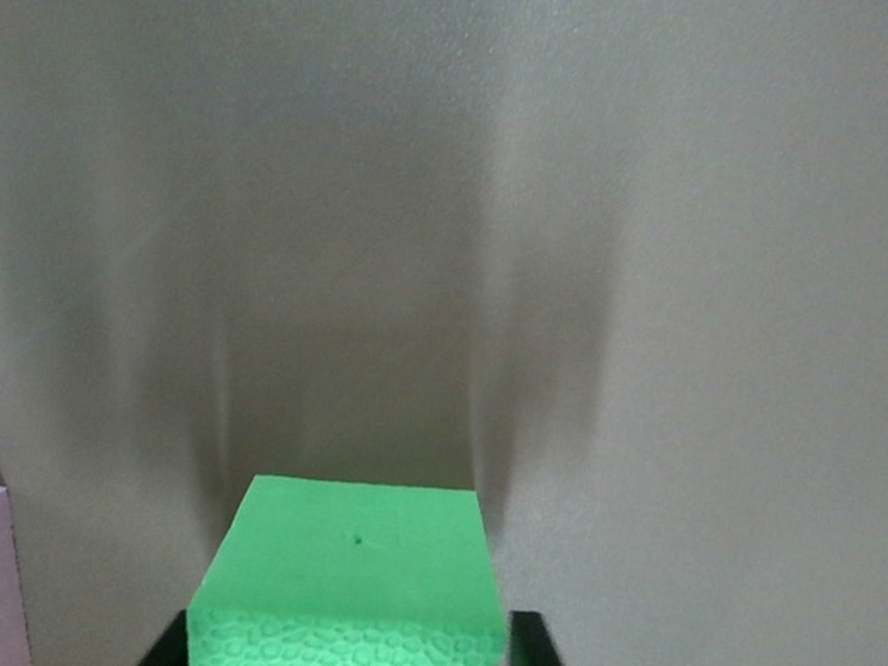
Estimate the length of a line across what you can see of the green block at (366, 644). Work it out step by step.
Actual span ≈ 6.1 cm
Edges: (189, 644), (503, 644)
Apparent span = 503 - 189 = 314 px
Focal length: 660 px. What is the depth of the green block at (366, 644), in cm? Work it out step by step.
Distance = focal length · actual span / apparent span = 660 · 6.1 / 314 = 12.8 cm
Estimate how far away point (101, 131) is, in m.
0.151
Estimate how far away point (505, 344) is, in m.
0.166
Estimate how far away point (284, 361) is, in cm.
16.8
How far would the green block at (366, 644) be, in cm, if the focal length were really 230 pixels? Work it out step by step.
Distance = focal length · actual span / apparent span = 230 · 6.1 / 314 = 4.5 cm
